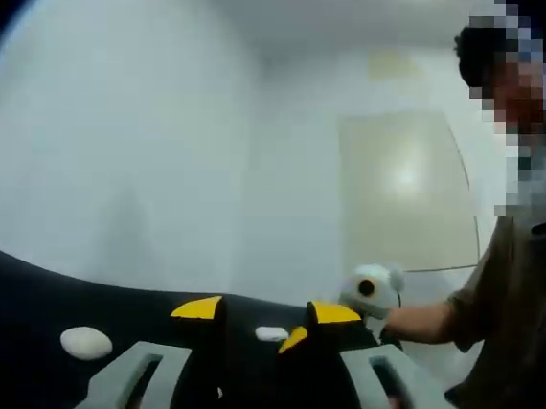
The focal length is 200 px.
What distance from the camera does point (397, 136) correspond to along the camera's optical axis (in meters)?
0.762

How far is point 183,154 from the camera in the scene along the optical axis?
704 millimetres

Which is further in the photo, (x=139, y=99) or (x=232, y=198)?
(x=232, y=198)

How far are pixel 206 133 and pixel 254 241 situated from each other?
0.536 meters

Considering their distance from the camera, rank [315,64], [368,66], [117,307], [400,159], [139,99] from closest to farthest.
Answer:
[117,307] < [139,99] < [400,159] < [368,66] < [315,64]

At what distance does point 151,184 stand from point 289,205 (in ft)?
1.906

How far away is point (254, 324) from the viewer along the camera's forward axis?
1.324 feet

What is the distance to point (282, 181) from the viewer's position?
971mm

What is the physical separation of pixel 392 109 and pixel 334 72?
1.568 ft

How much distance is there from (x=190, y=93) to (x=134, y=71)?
28.0 cm

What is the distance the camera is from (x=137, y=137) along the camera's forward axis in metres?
0.527

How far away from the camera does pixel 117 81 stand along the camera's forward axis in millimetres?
418

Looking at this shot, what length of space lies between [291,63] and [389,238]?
1346 millimetres

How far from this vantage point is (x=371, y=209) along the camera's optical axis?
0.737 meters

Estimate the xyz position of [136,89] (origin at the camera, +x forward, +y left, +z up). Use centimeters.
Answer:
(49.5, 46.3, 39.8)

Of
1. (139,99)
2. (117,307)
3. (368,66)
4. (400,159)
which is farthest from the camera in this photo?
(368,66)

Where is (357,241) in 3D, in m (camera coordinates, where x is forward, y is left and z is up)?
(0.723, -0.326, -0.142)

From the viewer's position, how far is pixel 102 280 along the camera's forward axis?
39.4 centimetres

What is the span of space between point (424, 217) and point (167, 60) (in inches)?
46.86

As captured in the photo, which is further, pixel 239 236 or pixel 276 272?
pixel 239 236

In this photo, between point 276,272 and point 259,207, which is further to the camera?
point 259,207

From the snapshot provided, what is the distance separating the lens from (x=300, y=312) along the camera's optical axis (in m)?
0.581

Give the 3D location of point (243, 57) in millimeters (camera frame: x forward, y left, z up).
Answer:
(1047, 179, 943)
